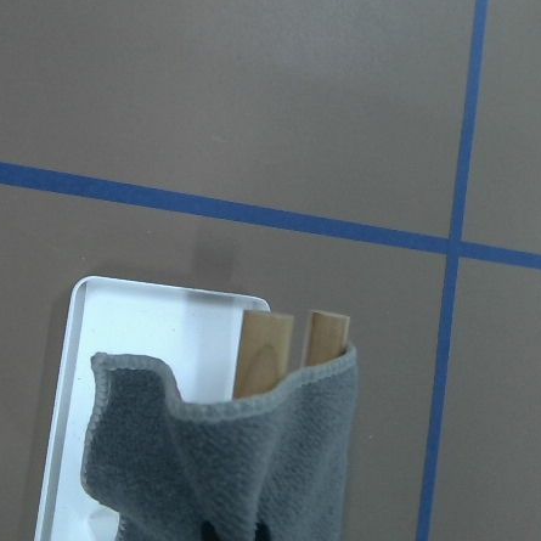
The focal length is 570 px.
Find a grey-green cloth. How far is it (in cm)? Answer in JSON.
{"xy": [187, 471], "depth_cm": 12.4}
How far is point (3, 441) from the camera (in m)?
0.262
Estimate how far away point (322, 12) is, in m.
0.318
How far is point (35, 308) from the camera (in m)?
0.266
